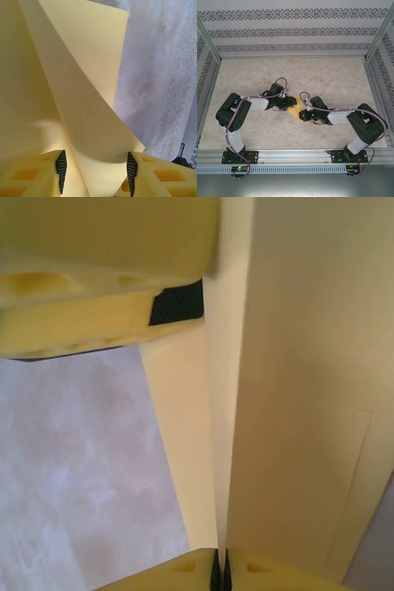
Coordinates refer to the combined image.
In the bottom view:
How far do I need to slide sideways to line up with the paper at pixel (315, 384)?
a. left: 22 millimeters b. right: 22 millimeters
b
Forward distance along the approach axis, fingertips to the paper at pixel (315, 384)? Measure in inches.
0.6 inches
